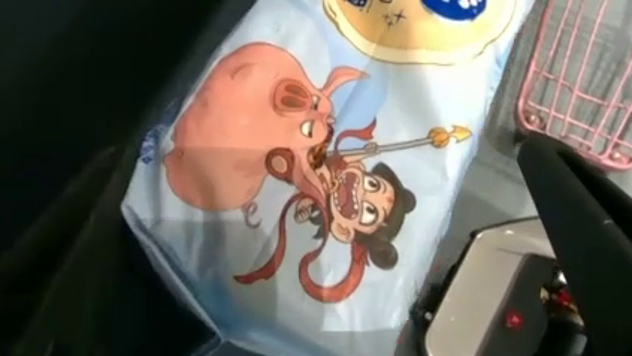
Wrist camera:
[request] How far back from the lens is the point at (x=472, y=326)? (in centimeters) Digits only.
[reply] 92
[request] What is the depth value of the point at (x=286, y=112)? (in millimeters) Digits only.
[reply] 131
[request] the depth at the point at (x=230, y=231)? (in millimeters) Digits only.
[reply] 118
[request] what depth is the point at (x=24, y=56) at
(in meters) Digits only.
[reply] 0.26
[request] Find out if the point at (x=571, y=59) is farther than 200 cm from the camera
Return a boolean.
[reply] false
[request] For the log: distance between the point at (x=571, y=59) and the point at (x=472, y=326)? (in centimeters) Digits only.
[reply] 73
